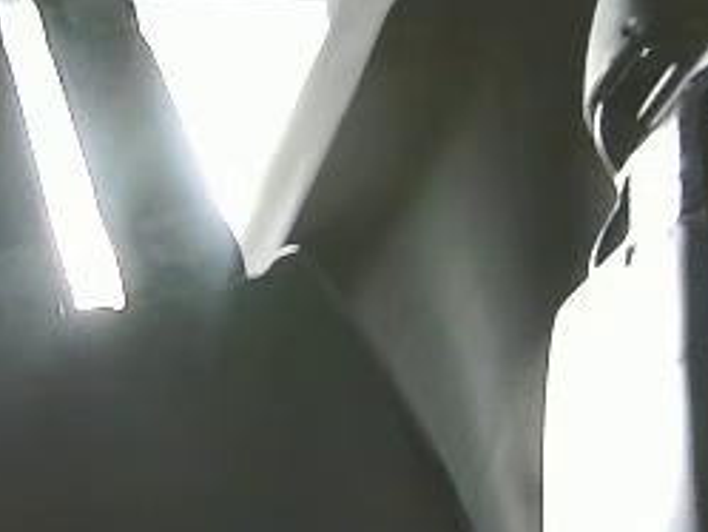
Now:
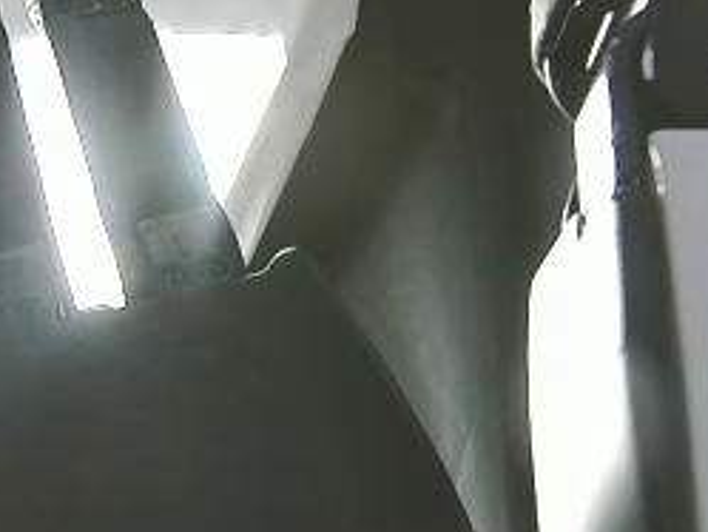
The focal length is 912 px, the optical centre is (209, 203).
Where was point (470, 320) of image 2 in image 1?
[513, 300]
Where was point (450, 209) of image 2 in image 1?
[494, 186]
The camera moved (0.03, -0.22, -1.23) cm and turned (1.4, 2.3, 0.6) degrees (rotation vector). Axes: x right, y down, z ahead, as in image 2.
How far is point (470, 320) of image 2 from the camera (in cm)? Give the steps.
In image 1: (513, 300)
Lens distortion: small
With the camera's turn undone = (513, 300) rotated by (-1.4, -2.3, -0.6) degrees = (475, 318)
Disparity in x = 475 − 470 = 5 px, too small to triangulate
Depth by eye ≈ 68.8 cm
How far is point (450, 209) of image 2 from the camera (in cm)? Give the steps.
In image 1: (494, 186)
Lens distortion: small
With the camera's turn undone = (494, 186) rotated by (-1.4, -2.3, -0.6) degrees = (454, 206)
Disparity in x = 454 − 450 = 4 px, too small to triangulate
Depth by eye ≈ 67.1 cm
